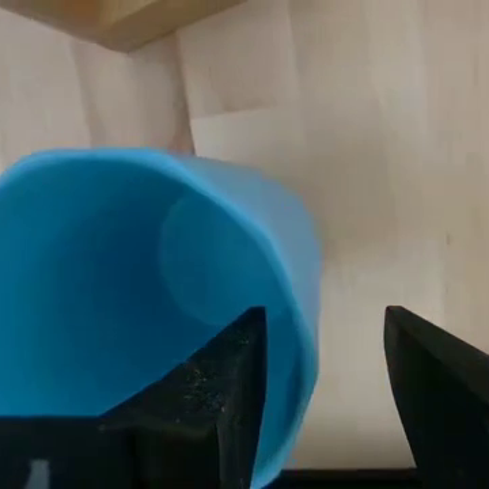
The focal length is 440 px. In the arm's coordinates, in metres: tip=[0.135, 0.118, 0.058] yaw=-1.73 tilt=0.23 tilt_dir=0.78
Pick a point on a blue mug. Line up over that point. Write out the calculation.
Blue mug: pixel (175, 243)
Where the gripper would land: (350, 252)
Offset right in the image ≈ -0.071 m
Offset up in the image ≈ 0.003 m
Image right, in the arm's axes = (cos(yaw), sin(yaw)) = (cos(-1.73), sin(-1.73)) = (-0.159, -0.987)
Image up, in the arm's axes = (-sin(yaw), cos(yaw)) = (0.987, -0.159)
Move = offset right · image right + offset up · image up = -0.071 · (-0.159, -0.987) + 0.003 · (0.987, -0.159) = (0.014, 0.070) m
Target = tip + move = (0.135, 0.118) + (0.014, 0.070) = (0.149, 0.188) m
Length of the move = √(0.014² + 0.070²) = 0.071 m
Lined up before moving (within 0.02 m)? 0.071 ≥ 0.02, so no
